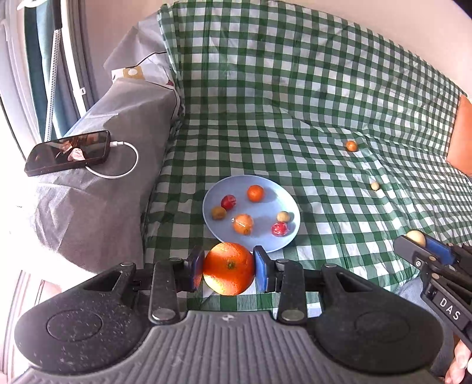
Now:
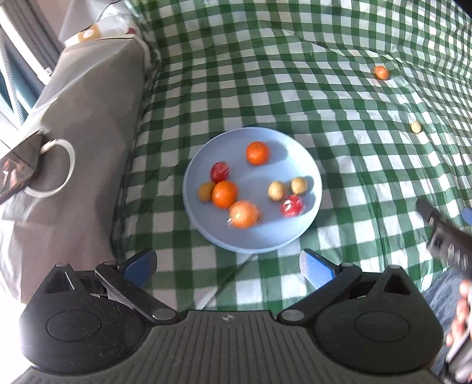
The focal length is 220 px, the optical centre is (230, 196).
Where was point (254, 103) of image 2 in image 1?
[253, 161]
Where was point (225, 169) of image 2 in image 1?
[233, 199]
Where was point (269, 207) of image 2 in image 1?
[263, 227]
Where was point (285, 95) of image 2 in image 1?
[276, 158]
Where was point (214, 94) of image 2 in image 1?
[224, 149]
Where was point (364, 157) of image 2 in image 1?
[331, 204]
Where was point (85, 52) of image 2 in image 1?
[135, 87]
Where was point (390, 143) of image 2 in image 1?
[352, 196]
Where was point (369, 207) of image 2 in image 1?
[334, 236]
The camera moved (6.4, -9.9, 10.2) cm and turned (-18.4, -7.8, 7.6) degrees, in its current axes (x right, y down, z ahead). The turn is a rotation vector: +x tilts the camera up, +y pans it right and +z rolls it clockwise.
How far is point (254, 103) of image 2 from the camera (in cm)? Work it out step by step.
Match in image 1: (253, 161)
Lens distortion: too large to triangulate
Depth by eye ≈ 39.8 cm
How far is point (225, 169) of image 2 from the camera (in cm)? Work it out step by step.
Match in image 1: (233, 199)
Lens distortion: small
Corrected for the turn = (233, 199) rotated by (18.4, 7.8, -7.6) degrees = (260, 123)
Shift in y = 123 − 169 = -46 px
Pixels from centre = 123 − 196 = -73 px
Depth = (focal length × move down − pixels from centre × move ahead) ÷ shift = (220 × (-9.9) − (-73) × 10.2) ÷ (-46) = (-2178 − (-744.6)) ÷ (-46) = -1433.4 ÷ (-46) = 31.2 cm
